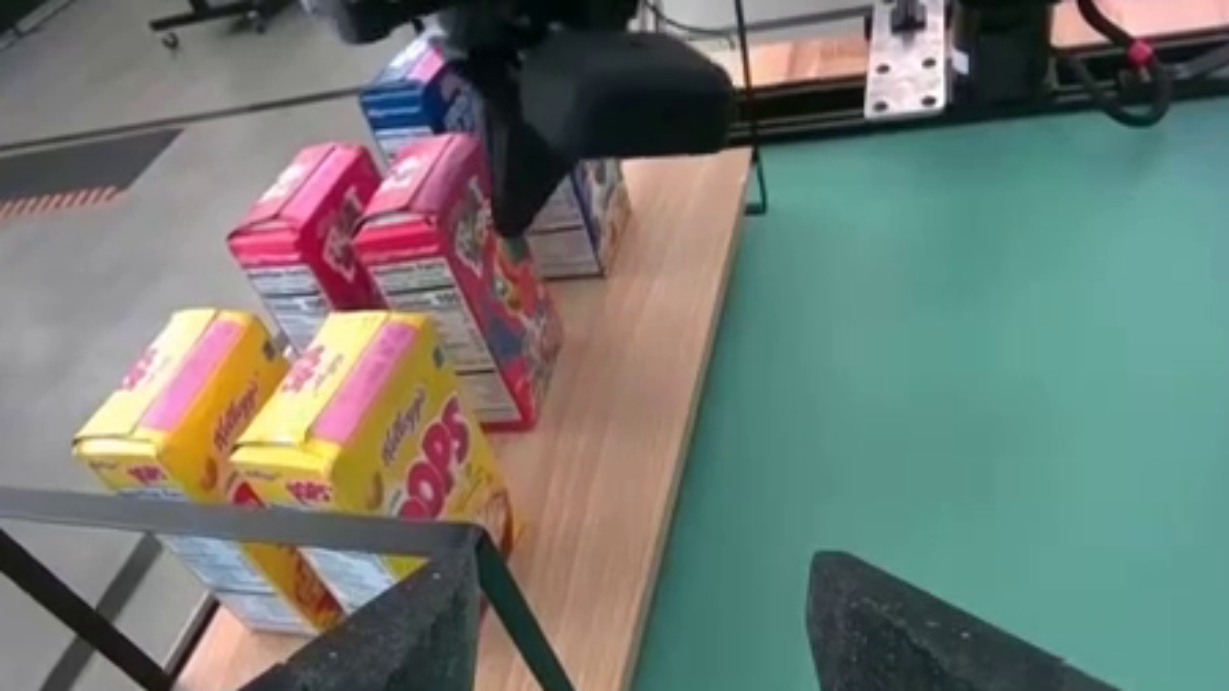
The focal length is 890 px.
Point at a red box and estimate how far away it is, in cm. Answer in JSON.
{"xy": [437, 261], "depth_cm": 35.9}
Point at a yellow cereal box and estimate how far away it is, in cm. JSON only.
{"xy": [157, 437], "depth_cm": 29.7}
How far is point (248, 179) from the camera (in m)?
2.872
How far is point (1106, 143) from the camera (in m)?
0.522
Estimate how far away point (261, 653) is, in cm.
37.8
